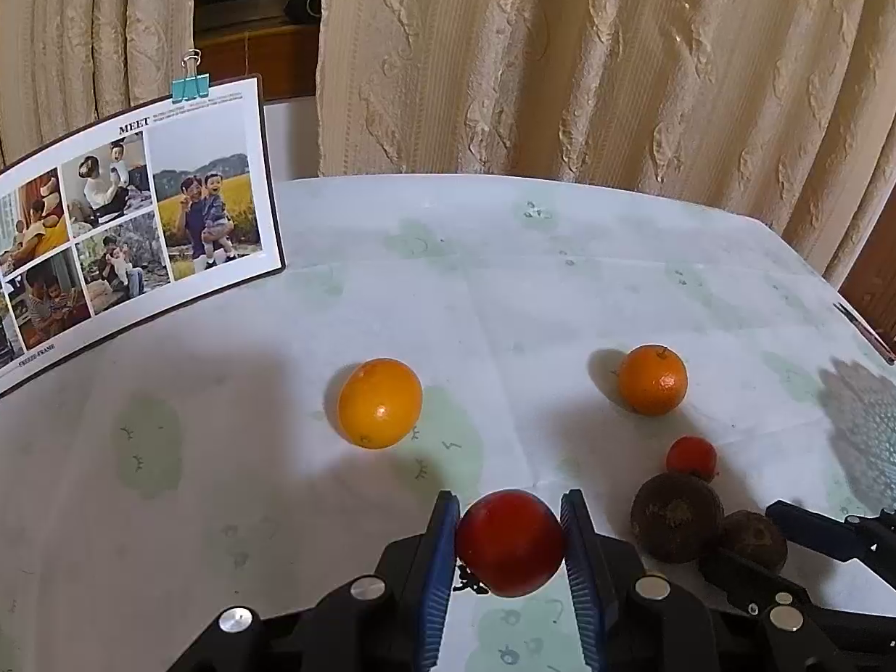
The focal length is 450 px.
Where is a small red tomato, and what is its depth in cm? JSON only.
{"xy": [508, 538], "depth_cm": 10.4}
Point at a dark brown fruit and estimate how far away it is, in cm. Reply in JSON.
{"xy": [677, 514], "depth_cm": 17.2}
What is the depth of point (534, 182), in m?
0.392
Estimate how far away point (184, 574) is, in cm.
13.5
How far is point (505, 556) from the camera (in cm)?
10.3
